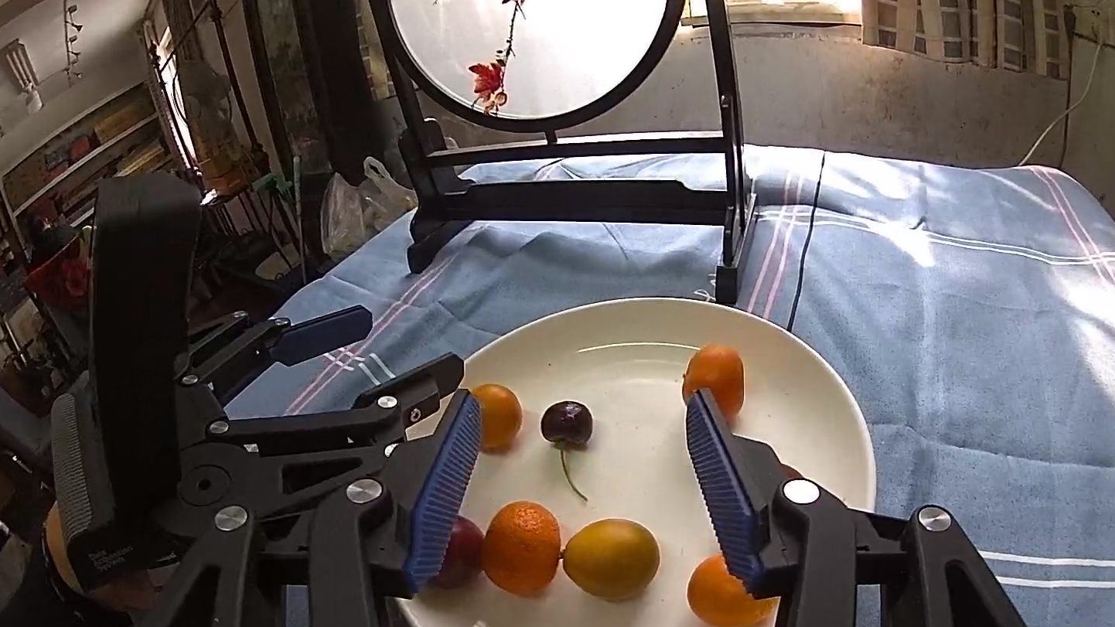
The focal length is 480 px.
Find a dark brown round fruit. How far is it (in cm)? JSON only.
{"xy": [567, 424], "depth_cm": 25.4}
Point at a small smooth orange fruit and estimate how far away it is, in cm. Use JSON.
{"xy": [717, 595], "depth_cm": 15.1}
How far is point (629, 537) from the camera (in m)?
0.178
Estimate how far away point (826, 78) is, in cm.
85.7
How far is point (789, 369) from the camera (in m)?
0.254
